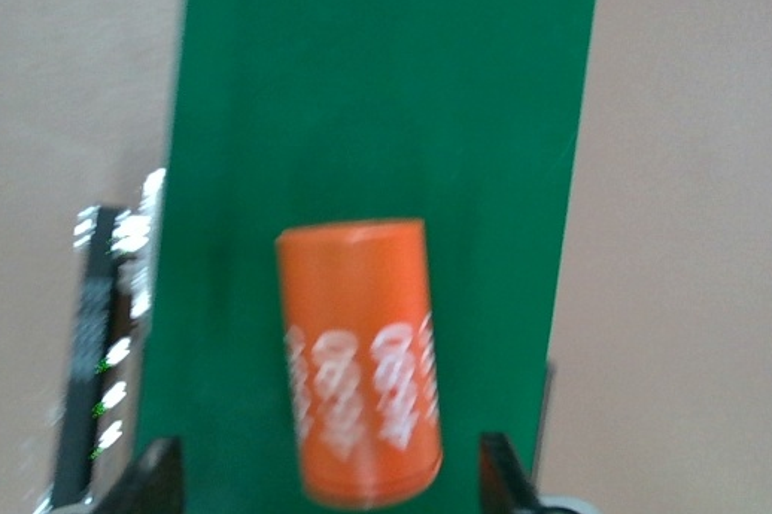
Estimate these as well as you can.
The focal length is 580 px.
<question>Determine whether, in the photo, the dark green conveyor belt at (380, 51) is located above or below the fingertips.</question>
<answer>Above.</answer>
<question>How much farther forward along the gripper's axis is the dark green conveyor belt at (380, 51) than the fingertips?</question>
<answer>About 4.8 cm.</answer>
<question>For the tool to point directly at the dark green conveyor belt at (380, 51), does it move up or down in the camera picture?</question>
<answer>Up.</answer>
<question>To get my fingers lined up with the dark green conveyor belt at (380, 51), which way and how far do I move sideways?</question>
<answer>1.4 cm right.</answer>
